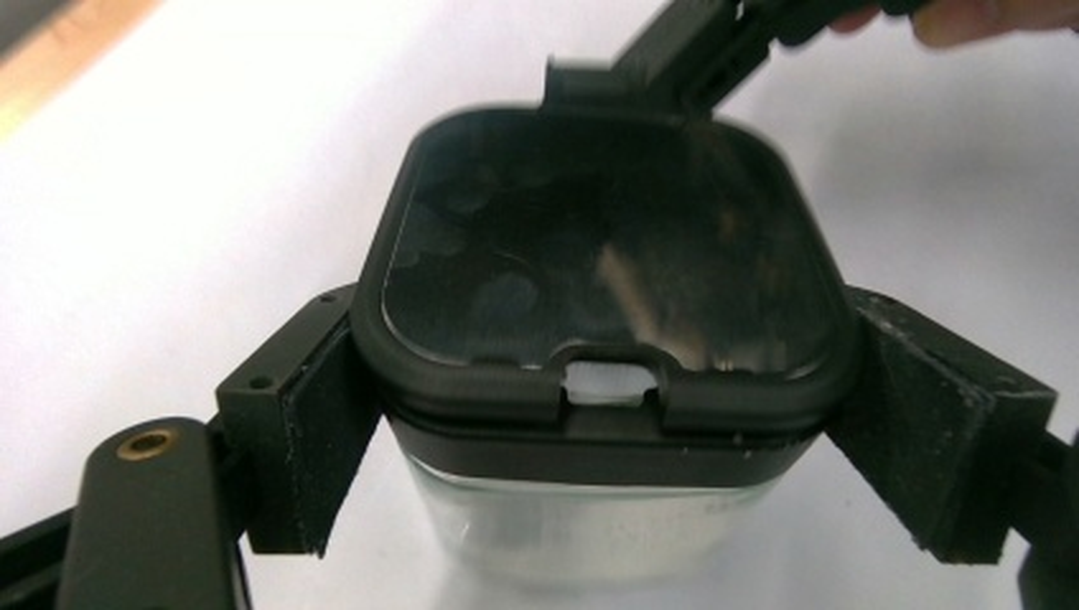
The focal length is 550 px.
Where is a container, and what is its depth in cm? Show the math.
Position in the image: (599, 382)
Opposite edges: (357, 345), (858, 345)
Span in pixels = 858 − 357 = 501 px
Physical span ≈ 7.1 cm
Distance = focal length × physical span ÷ span in pixels = 550 × 7.1 ÷ 501 = 7.8 cm
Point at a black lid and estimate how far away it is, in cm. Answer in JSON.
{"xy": [596, 255], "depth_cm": 8.6}
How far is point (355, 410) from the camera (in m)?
0.087
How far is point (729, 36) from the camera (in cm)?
13.0
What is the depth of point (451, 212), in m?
0.091
